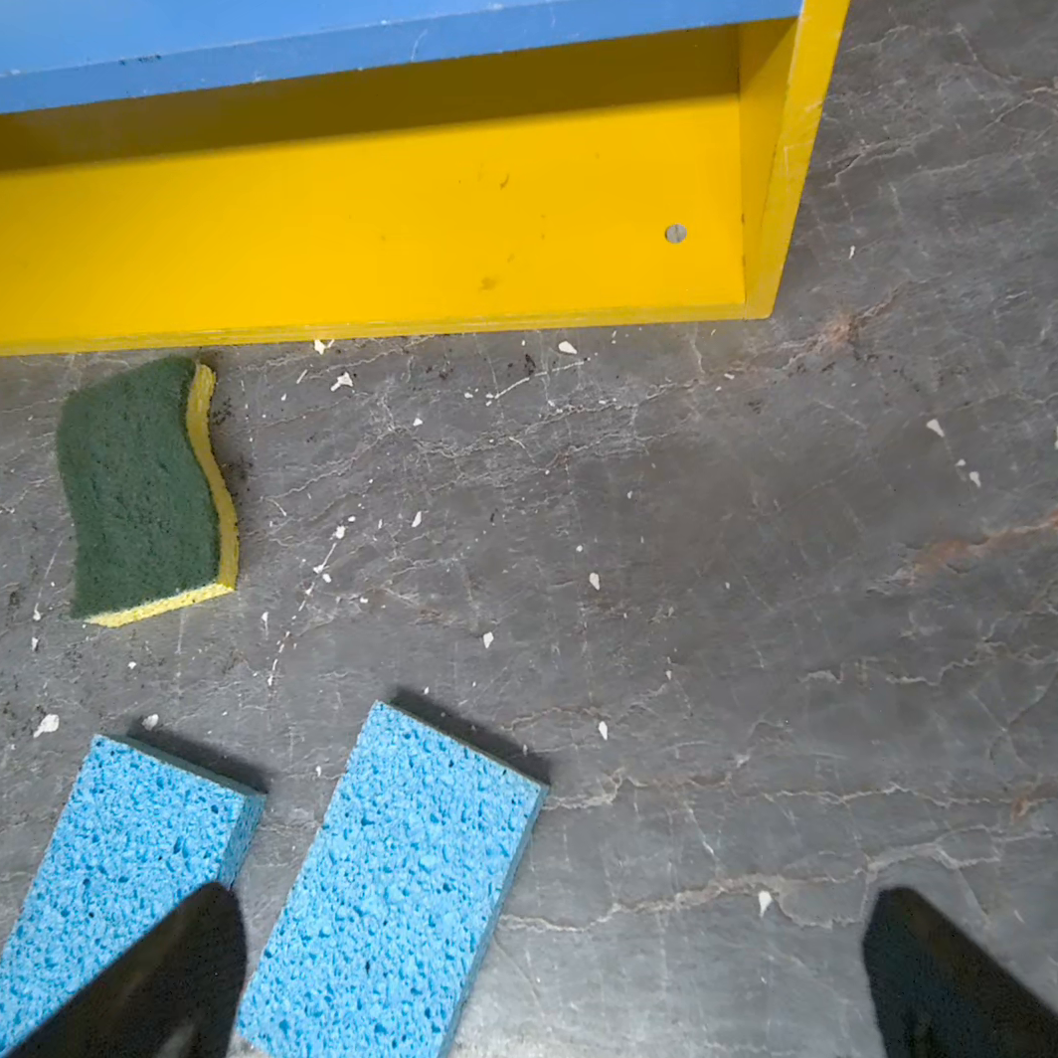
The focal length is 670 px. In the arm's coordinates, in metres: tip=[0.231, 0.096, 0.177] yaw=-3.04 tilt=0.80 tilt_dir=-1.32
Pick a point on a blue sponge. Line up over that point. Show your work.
Blue sponge: pixel (371, 958)
Where the gripper would land: (637, 826)
Offset right in the picture ≈ -0.097 m
Offset up in the picture ≈ -0.042 m
Picture right, in the arm's axes = (cos(yaw), sin(yaw)) = (cos(-3.04), sin(-3.04)) = (-0.995, -0.101)
Picture up, in the arm's axes = (-sin(yaw), cos(yaw)) = (0.101, -0.995)
Move = offset right × picture right + offset up × picture up = -0.097 × (-0.995, -0.101) + (-0.042) × (0.101, -0.995) = (0.092, 0.052) m
Goal = tip + move = (0.231, 0.096) + (0.092, 0.052) = (0.323, 0.148) m
Distance to move = √(0.092² + 0.052²) = 0.106 m
Lined up before the move (within 0.02 m)? 0.106 ≥ 0.02, so no
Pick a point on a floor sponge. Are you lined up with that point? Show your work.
Floor sponge: pixel (152, 510)
Where the gripper would land: (637, 826)
Offset right in the picture ≈ -0.209 m
Offset up in the picture ≈ 0.121 m
Picture right, in the arm's axes = (cos(yaw), sin(yaw)) = (cos(-3.04), sin(-3.04)) = (-0.995, -0.101)
Picture up, in the arm's axes = (-sin(yaw), cos(yaw)) = (0.101, -0.995)
Move = offset right × picture right + offset up × picture up = -0.209 × (-0.995, -0.101) + 0.121 × (0.101, -0.995) = (0.220, -0.099) m
Goal = tip + move = (0.231, 0.096) + (0.220, -0.099) = (0.451, -0.003) m
Distance to move = √(0.220² + (-0.099)²) = 0.241 m
Lined up (within 0.02 m)? 0.241 ≥ 0.02, so no
